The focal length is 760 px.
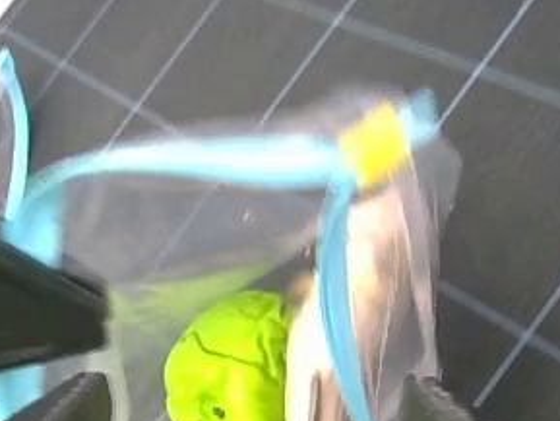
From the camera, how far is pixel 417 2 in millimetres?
451

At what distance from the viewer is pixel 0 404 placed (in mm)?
189

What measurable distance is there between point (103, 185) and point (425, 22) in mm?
308

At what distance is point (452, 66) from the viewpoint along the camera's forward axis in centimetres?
41.8

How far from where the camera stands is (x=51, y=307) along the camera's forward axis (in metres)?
0.177

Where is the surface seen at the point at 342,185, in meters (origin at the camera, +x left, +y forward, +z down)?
(-0.013, 0.165, -0.005)

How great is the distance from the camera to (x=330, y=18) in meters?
0.478

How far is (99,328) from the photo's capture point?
0.600 ft

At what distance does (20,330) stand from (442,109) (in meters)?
0.286

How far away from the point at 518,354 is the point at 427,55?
18.0cm

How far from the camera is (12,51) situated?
2.087ft

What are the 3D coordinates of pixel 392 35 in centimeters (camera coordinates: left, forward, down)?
(-6.4, 44.8, -9.8)

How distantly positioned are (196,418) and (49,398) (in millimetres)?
172

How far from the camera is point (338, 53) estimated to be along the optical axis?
18.20 inches

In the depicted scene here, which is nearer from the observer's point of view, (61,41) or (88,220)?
(88,220)

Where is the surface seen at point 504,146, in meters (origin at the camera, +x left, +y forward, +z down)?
(-0.110, 0.380, -0.031)

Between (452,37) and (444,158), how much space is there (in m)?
0.081

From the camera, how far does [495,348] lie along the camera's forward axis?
33.5 centimetres

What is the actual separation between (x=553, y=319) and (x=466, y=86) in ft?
0.453
